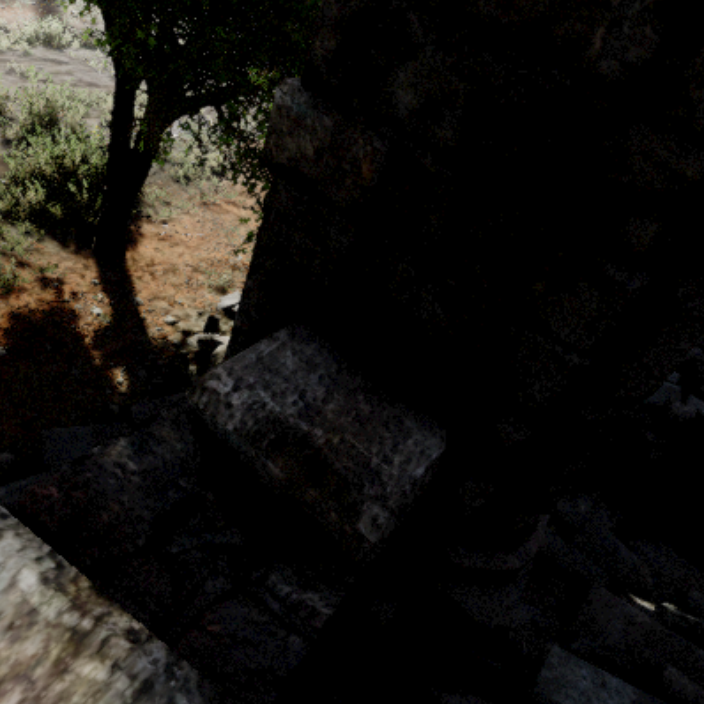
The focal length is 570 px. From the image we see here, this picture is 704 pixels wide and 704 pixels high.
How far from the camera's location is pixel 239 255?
8.25m

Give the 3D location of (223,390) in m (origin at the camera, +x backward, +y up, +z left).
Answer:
(-1.83, -0.12, 0.41)

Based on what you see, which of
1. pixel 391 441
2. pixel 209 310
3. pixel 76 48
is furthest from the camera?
pixel 76 48

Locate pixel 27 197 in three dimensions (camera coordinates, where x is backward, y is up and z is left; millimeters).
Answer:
(-7265, 1945, 4100)

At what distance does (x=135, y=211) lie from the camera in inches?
309

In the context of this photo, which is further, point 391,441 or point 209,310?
point 209,310

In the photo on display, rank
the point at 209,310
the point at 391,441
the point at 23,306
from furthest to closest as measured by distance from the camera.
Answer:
the point at 209,310, the point at 23,306, the point at 391,441

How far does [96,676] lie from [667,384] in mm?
6163

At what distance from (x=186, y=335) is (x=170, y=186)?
12.2ft

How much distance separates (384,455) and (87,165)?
7586mm

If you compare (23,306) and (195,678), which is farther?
(23,306)

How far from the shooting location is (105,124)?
9.23 meters

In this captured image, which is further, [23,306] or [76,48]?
[76,48]

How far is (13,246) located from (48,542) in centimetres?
641

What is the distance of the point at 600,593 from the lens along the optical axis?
3.83 metres

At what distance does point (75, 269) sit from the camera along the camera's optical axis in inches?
265

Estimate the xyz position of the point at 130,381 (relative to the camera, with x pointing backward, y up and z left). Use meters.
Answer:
(-5.69, -0.30, 2.22)

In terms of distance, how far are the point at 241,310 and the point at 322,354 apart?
52cm

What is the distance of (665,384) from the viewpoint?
5.88 meters

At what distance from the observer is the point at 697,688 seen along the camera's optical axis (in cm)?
329

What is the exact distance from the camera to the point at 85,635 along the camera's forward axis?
41.8 inches

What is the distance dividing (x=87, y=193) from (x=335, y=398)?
22.8ft

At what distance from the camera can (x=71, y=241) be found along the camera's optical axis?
7125 millimetres
